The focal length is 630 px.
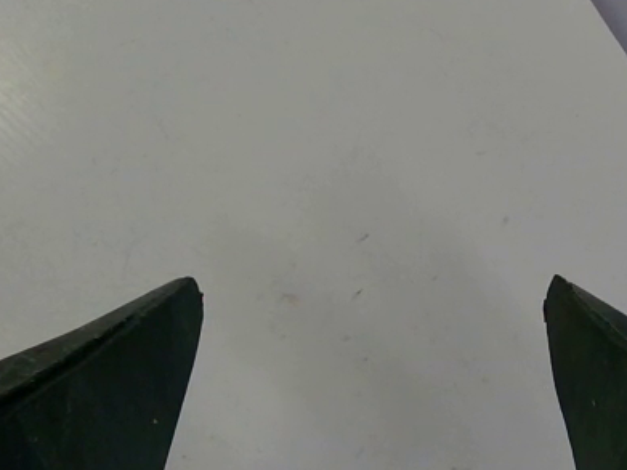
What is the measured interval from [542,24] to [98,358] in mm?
473

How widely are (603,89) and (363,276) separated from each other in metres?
0.275

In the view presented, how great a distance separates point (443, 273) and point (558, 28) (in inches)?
8.96

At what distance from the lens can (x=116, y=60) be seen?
361 mm

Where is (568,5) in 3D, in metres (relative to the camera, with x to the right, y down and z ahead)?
(0.210, -0.189, 0.492)

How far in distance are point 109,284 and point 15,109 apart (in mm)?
102

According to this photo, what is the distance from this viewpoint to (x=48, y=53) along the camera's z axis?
0.349m

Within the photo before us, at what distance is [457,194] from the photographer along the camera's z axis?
446mm

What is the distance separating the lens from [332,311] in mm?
407

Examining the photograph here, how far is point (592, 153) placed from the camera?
49.9 cm

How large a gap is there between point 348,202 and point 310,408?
0.132 m

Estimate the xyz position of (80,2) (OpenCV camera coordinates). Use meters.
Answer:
(-0.125, -0.127, 0.355)

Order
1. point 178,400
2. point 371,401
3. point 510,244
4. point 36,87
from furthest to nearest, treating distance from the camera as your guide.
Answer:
point 510,244 > point 371,401 > point 36,87 > point 178,400

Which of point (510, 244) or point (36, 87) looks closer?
point (36, 87)

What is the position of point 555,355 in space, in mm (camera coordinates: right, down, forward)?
(54, 27, 135)

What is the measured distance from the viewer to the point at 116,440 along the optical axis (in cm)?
11.1

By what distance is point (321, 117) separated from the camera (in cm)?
40.7

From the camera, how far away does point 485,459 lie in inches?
17.65

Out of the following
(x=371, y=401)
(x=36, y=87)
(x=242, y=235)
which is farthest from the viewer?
(x=371, y=401)

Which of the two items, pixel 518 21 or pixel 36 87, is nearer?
pixel 36 87

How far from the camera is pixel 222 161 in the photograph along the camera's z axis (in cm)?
38.2

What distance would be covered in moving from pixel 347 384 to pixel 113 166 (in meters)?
0.194

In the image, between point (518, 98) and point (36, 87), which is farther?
point (518, 98)
